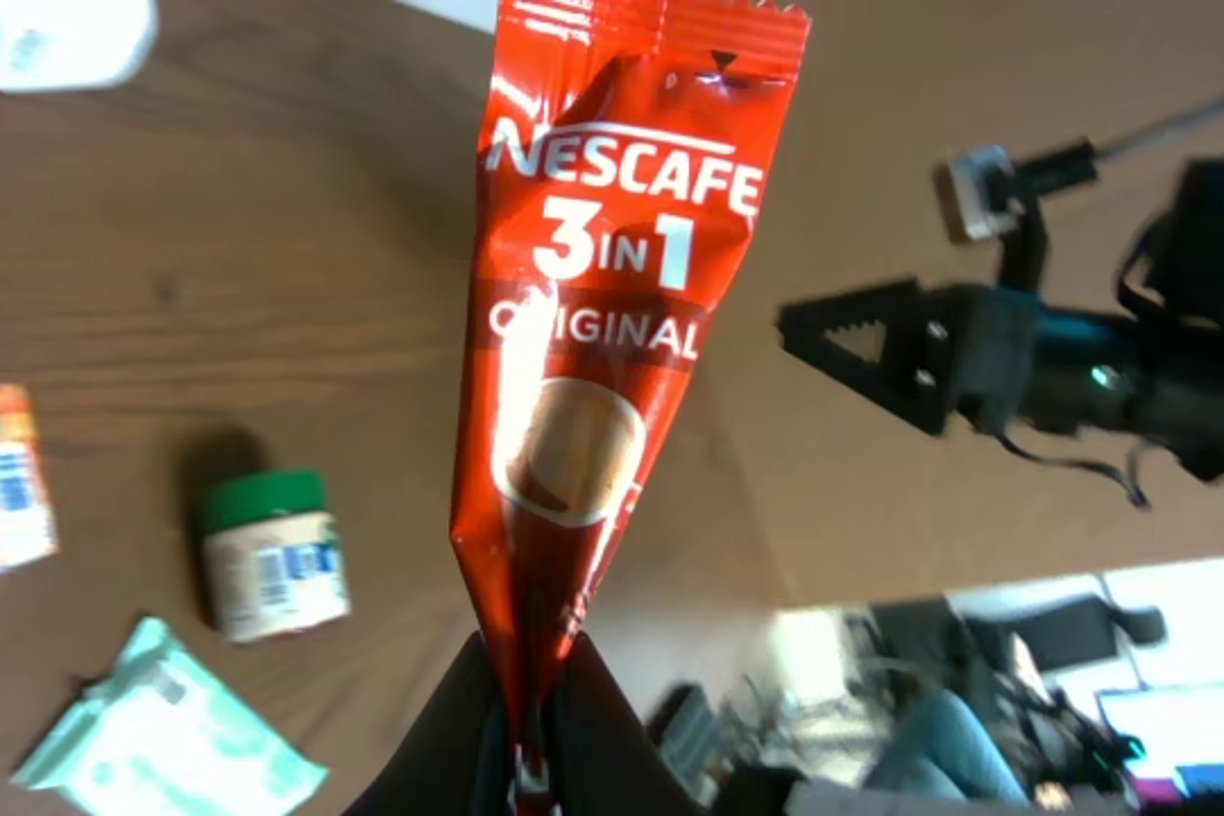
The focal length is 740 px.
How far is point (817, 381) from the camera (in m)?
0.968
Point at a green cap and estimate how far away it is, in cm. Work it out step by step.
Pixel: (248, 499)
Edges: (204, 511), (321, 483)
Size in the image = √((321 − 204)² + (511 − 483)²) = 120 px
Real size ≈ 6.1 cm
Distance = focal length × real size ÷ size in the image = 740 × 6.1 ÷ 120 = 37.6 cm
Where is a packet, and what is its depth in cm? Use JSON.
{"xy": [640, 94], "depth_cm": 7.9}
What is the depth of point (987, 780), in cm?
173.1
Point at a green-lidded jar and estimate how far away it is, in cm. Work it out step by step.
Pixel: (273, 545)
Edges: (257, 475), (287, 631)
Size in the image = √((287 − 257)² + (631 − 475)²) = 159 px
Real size ≈ 8.1 cm
Distance = focal length × real size ÷ size in the image = 740 × 8.1 ÷ 159 = 37.7 cm
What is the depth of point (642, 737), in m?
0.066
